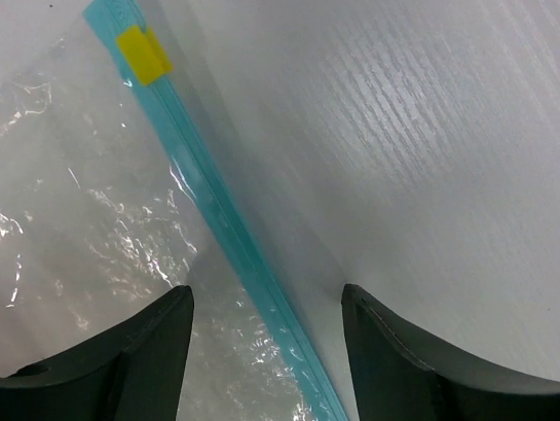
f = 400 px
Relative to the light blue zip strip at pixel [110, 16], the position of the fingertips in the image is lower.
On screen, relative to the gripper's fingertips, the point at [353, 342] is lower.
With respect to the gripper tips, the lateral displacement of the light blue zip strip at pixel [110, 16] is 4.9 cm to the left.
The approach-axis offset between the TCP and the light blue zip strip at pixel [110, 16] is 5.1 cm.
